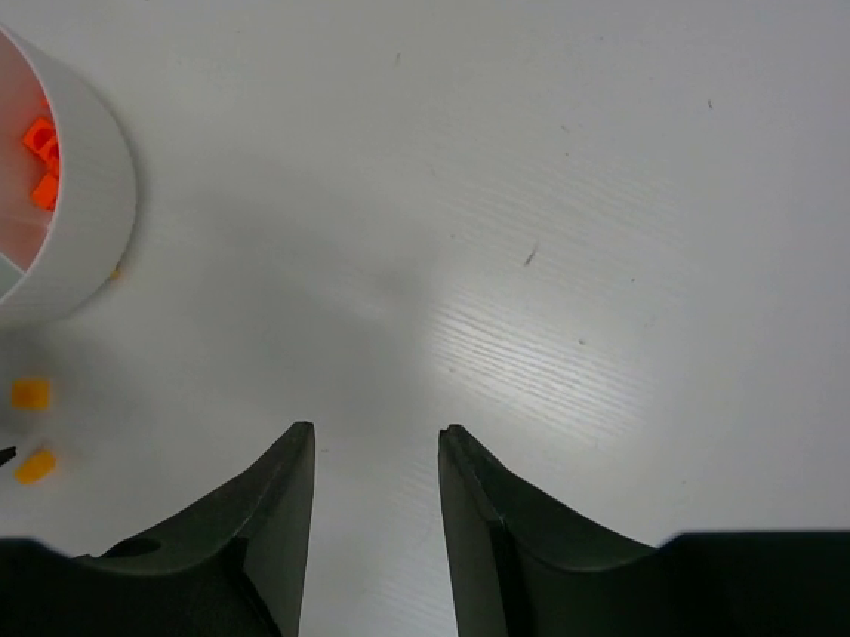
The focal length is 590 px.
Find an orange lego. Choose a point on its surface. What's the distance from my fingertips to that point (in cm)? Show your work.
Where the fingertips would meet: pixel (375, 434), depth ≈ 14.9 cm
Orange lego: pixel (28, 393), depth ≈ 34.1 cm
Forward = object depth - fingertip depth = 34.1 - 14.9 = 19.2 cm
Right of the fingertips ≈ -20.9 cm
Down from the fingertips ≈ 0.4 cm
Total distance = sqrt(forward^2 + right^2 + down^2) = sqrt(19.2^2 + (-20.9)^2 + 0.4^2) = 28.4 cm
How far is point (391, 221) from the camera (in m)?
0.332
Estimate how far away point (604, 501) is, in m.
0.344
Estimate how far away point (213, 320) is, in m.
0.339
